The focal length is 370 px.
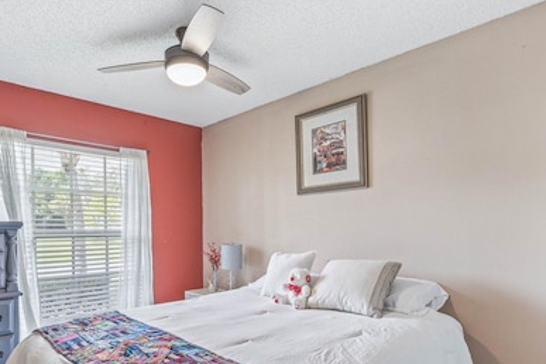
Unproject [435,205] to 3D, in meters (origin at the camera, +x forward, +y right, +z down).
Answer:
(2.71, 1.08, 0.18)

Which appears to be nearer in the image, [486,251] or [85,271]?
[486,251]

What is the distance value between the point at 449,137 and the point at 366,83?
77cm

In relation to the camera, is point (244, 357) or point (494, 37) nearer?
point (244, 357)

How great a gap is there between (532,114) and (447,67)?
605 mm

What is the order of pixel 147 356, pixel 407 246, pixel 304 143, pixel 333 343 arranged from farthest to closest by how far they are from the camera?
1. pixel 304 143
2. pixel 407 246
3. pixel 333 343
4. pixel 147 356

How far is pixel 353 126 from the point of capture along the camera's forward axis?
3157 millimetres

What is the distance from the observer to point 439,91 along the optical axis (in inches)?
110

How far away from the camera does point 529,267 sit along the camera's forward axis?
7.63 ft

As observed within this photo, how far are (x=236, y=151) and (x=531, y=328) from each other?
2886mm

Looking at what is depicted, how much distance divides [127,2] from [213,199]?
8.37ft

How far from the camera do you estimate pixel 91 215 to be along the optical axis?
132 inches

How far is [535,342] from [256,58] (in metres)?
2.52

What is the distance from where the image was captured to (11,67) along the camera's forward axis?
2.67m

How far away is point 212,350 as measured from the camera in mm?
1580

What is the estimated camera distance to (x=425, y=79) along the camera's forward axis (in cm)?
285

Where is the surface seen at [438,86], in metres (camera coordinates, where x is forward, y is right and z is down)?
(2.79, 1.08, -0.62)

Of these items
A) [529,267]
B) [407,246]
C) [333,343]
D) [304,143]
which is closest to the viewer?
[333,343]

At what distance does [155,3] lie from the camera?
6.87 feet

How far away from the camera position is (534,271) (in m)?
2.31

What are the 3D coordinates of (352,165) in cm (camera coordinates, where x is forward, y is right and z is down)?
(314, 61, -11)

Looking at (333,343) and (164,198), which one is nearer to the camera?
(333,343)

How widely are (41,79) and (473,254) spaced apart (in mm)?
3472
